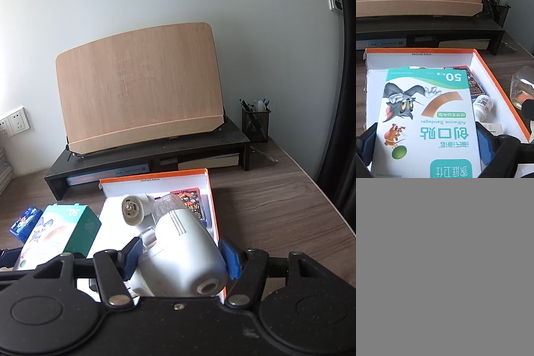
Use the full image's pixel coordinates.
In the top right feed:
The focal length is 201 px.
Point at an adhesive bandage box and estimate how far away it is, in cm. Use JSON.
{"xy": [430, 120], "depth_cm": 13.2}
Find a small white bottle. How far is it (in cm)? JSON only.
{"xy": [483, 105], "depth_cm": 31.4}
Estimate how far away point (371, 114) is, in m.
0.314
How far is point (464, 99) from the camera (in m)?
0.145
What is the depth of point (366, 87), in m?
0.359
